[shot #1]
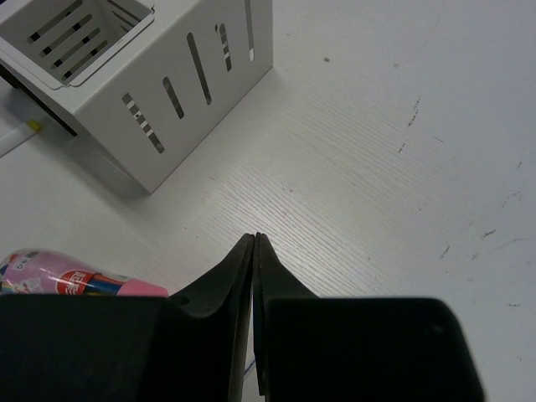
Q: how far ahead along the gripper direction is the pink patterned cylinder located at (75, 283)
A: Approx. 2.5 cm.
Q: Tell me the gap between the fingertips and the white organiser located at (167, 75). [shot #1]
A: Approx. 15.1 cm.
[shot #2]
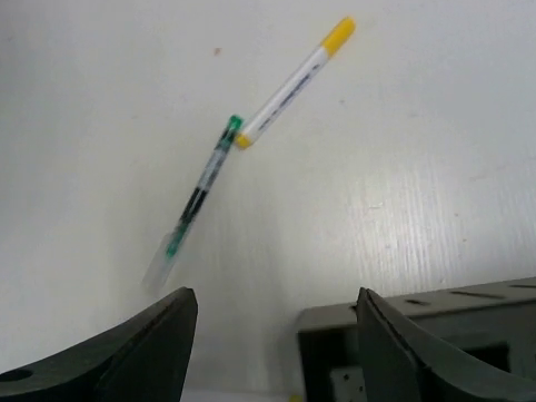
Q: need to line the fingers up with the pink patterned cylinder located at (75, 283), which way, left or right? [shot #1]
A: Left.
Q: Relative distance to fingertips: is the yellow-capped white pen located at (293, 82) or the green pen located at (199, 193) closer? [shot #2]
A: The green pen.
